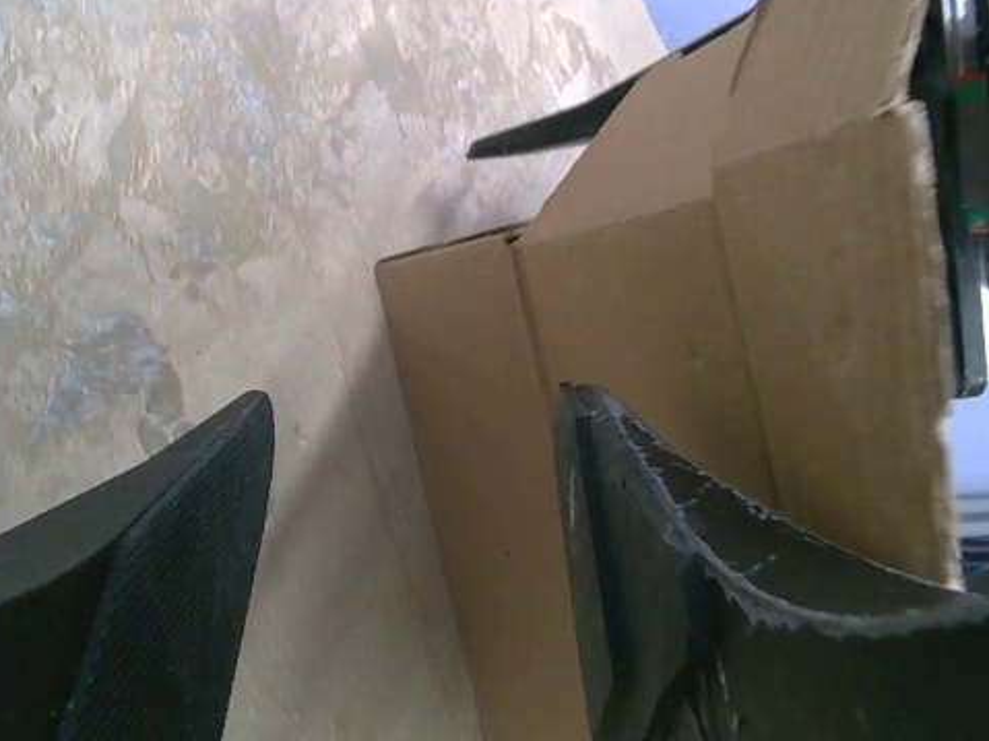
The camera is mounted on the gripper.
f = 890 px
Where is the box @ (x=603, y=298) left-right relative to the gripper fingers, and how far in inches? right: 1.2
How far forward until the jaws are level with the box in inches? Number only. 0.7
